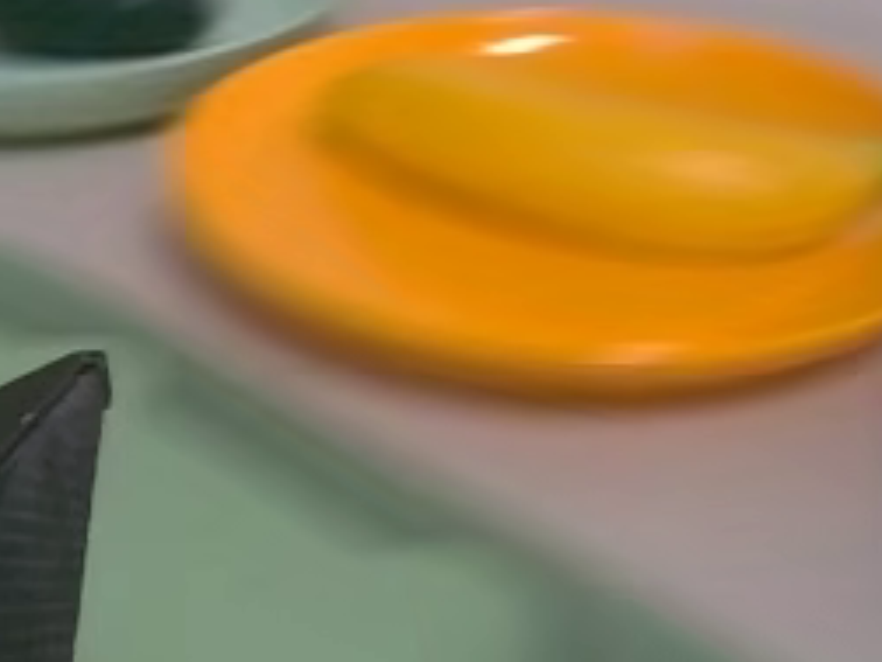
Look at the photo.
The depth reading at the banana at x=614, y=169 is 0.32 m.
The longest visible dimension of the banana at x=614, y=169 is 0.14 m.
